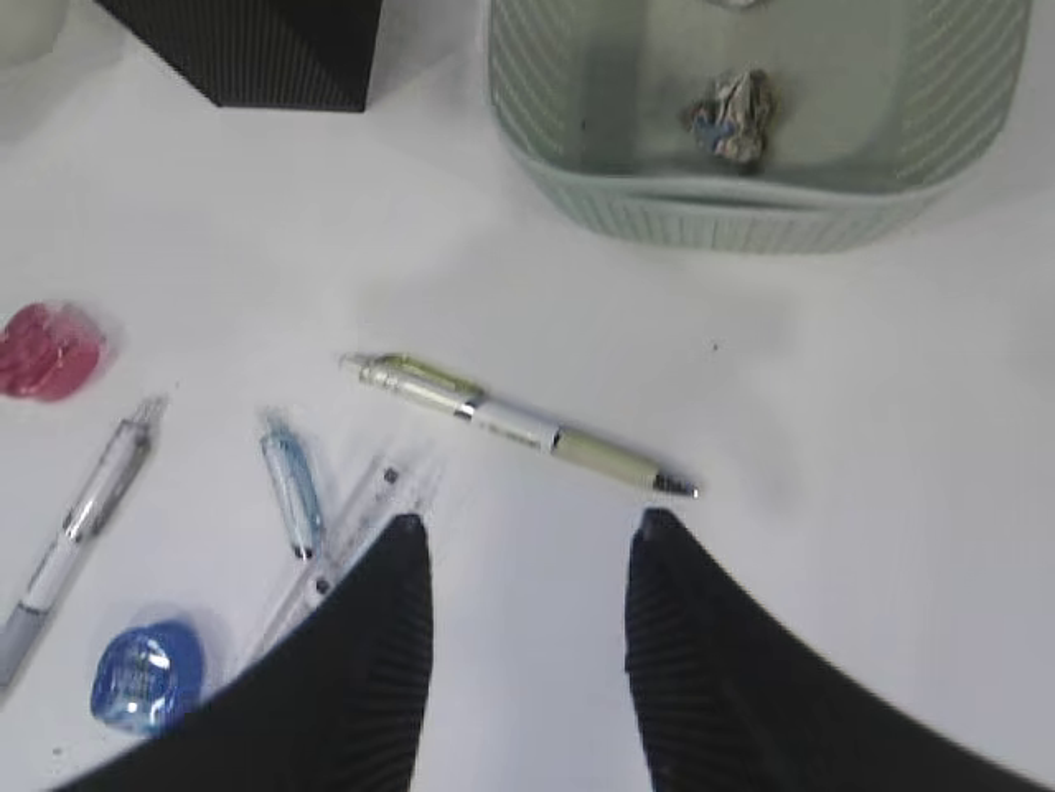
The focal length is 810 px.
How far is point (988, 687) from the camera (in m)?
0.27
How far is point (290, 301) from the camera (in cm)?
34.1
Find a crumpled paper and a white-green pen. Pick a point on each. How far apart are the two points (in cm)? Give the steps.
Crumpled paper: at (734, 116), depth ~ 30.8 cm
White-green pen: at (520, 426), depth ~ 30.4 cm
Offset in the image plane ~ 14.3 cm
Depth offset = 30.8 - 30.4 = 0.4 cm
Distance = sqrt(offset in the image plane**2 + depth offset**2) = sqrt(14.3**2 + 0.4**2) = 14.3 cm
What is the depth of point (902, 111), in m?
0.30
